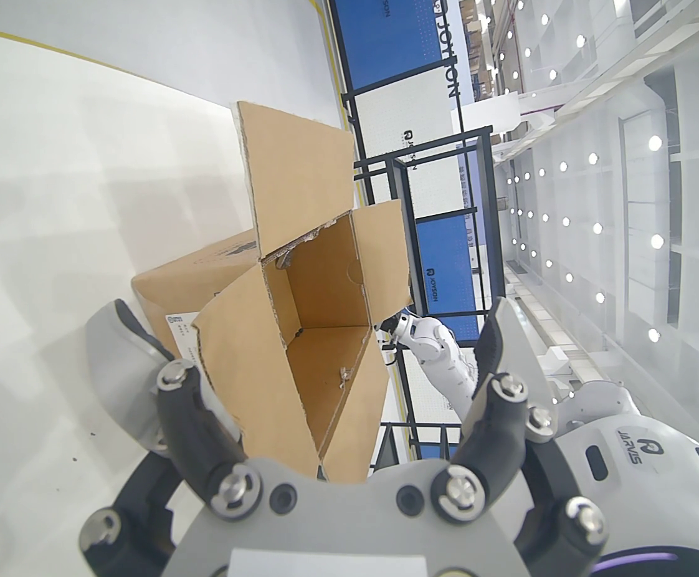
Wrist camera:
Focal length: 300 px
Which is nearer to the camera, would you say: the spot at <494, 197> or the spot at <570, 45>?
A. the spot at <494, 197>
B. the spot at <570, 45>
A. the spot at <494, 197>

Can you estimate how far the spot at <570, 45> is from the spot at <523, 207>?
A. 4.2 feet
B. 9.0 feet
B. 9.0 feet

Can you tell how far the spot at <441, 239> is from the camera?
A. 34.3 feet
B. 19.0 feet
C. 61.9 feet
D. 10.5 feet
D. 10.5 feet

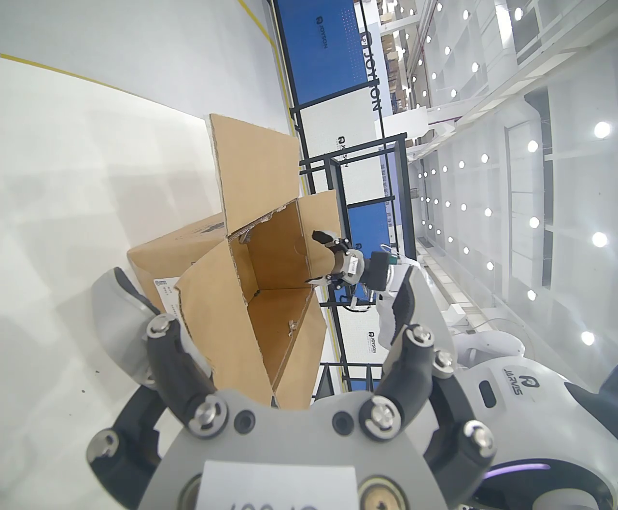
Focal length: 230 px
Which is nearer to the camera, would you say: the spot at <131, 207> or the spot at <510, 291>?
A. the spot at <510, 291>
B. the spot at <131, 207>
B. the spot at <131, 207>

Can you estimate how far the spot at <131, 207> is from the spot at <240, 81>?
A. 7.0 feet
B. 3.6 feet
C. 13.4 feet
A. 7.0 feet

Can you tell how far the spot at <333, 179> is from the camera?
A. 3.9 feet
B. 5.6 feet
A. 3.9 feet

